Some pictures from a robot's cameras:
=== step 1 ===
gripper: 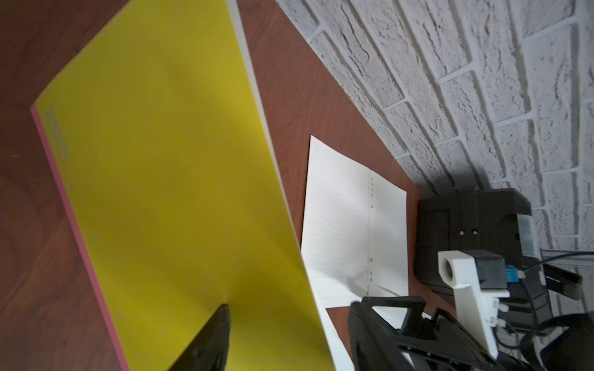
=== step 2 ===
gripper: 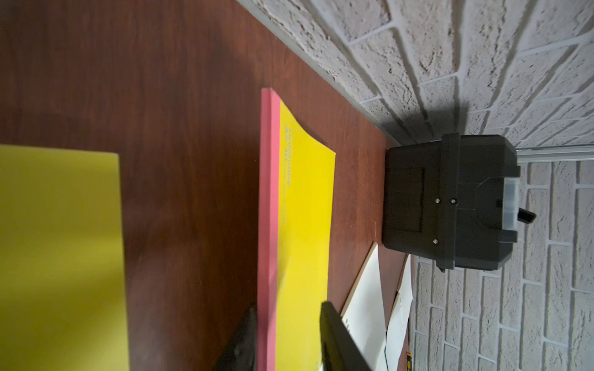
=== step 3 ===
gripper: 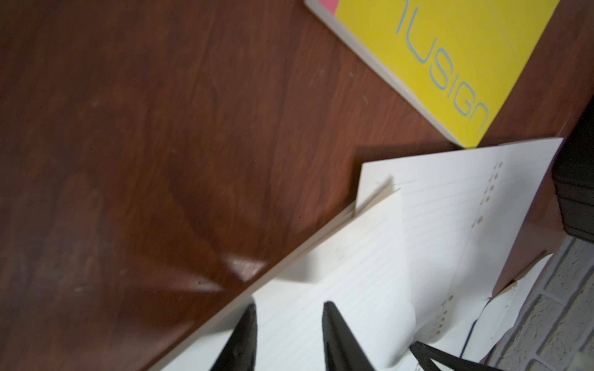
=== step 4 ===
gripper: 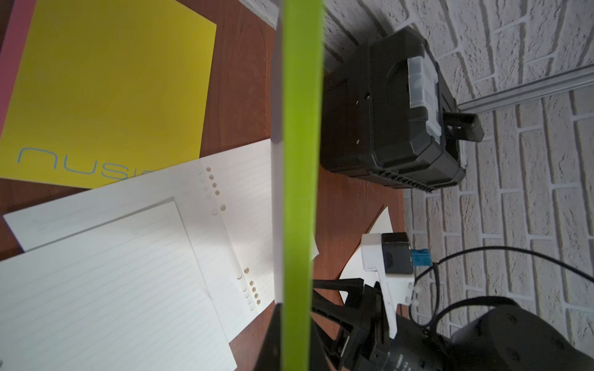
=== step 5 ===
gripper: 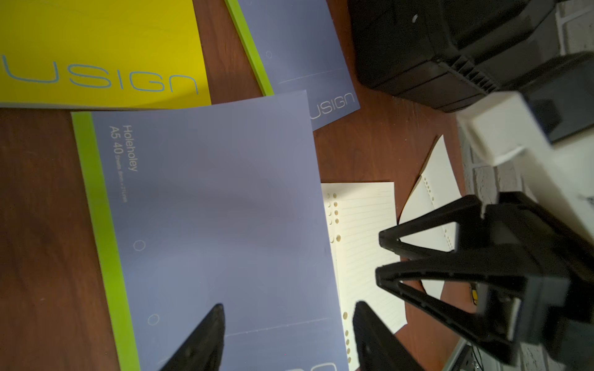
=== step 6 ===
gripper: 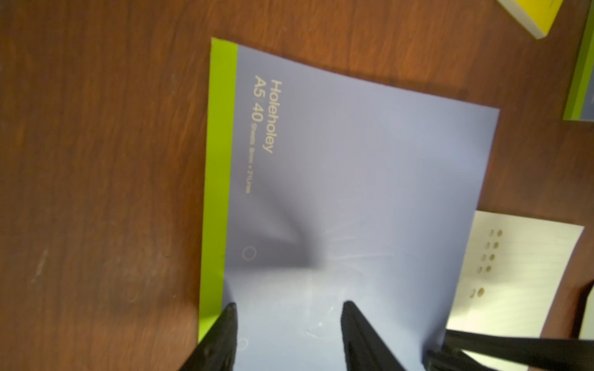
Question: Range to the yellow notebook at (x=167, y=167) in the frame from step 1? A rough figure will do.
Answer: From the look of it, the yellow notebook at (x=167, y=167) in the frame from step 1 is 94 mm from the camera.

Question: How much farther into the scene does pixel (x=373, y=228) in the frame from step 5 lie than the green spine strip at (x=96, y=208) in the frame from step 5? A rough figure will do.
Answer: Relative to the camera, pixel (x=373, y=228) in the frame from step 5 is deeper than the green spine strip at (x=96, y=208) in the frame from step 5 by 168 mm.

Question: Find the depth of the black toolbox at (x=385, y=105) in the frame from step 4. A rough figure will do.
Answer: The black toolbox at (x=385, y=105) in the frame from step 4 has a depth from the camera of 316 mm.

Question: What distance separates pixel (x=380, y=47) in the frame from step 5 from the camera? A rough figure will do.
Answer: The distance between the lens and pixel (x=380, y=47) in the frame from step 5 is 270 mm.

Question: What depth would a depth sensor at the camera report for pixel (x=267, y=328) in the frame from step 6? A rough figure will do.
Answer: The picture puts pixel (x=267, y=328) in the frame from step 6 at a depth of 112 mm.

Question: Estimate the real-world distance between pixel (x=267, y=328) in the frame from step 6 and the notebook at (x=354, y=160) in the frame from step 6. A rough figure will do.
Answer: distance from pixel (x=267, y=328) in the frame from step 6 to the notebook at (x=354, y=160) in the frame from step 6 is roughly 96 mm

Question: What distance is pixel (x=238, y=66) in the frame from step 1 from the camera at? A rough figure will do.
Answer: Pixel (x=238, y=66) in the frame from step 1 appears at a camera distance of 70 mm.

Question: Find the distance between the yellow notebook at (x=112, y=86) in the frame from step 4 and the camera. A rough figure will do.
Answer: From where the picture was taken, the yellow notebook at (x=112, y=86) in the frame from step 4 is about 200 mm away.

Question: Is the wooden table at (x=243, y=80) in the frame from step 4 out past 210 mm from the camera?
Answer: yes

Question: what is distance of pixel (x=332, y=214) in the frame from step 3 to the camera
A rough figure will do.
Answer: The camera sees pixel (x=332, y=214) in the frame from step 3 at a depth of 103 mm.

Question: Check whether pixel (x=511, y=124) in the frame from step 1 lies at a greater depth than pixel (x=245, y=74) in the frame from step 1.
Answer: yes

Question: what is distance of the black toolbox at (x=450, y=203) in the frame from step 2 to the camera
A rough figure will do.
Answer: Measured from the camera, the black toolbox at (x=450, y=203) in the frame from step 2 is 330 mm away.

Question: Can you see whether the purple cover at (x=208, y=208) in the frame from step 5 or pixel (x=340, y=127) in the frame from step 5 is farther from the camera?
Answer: In terms of distance to the camera, between the purple cover at (x=208, y=208) in the frame from step 5 and pixel (x=340, y=127) in the frame from step 5 the larger belongs to pixel (x=340, y=127) in the frame from step 5.

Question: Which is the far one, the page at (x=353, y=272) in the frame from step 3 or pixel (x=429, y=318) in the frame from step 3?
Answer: Depth comparison of the page at (x=353, y=272) in the frame from step 3 and pixel (x=429, y=318) in the frame from step 3: the farther is pixel (x=429, y=318) in the frame from step 3.

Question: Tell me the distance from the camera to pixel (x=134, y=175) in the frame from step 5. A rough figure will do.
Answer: Pixel (x=134, y=175) in the frame from step 5 sits 143 mm from the camera.

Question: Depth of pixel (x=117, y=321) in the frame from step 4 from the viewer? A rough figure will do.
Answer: Pixel (x=117, y=321) in the frame from step 4 appears at a camera distance of 192 mm.

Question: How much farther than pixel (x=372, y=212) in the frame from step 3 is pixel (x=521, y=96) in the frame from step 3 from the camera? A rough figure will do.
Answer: The range offset of pixel (x=521, y=96) in the frame from step 3 beyond pixel (x=372, y=212) in the frame from step 3 is 42 mm.

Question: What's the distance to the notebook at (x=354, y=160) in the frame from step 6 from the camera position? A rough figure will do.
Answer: The range from the camera to the notebook at (x=354, y=160) in the frame from step 6 is 109 mm.

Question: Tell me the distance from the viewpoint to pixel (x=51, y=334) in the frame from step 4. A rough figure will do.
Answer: Pixel (x=51, y=334) in the frame from step 4 has a depth from the camera of 165 mm.

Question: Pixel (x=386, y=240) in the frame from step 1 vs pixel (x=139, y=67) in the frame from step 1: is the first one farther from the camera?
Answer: yes

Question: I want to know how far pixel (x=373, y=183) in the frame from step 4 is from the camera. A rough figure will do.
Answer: Pixel (x=373, y=183) in the frame from step 4 lies at roughly 563 mm from the camera.

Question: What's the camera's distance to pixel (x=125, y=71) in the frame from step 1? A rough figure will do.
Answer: Pixel (x=125, y=71) in the frame from step 1 lies at roughly 91 mm from the camera.

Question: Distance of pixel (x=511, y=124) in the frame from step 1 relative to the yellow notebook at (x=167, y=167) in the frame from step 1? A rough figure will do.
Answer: In the real scene, the yellow notebook at (x=167, y=167) in the frame from step 1 and pixel (x=511, y=124) in the frame from step 1 are separated by 522 mm, point to point.

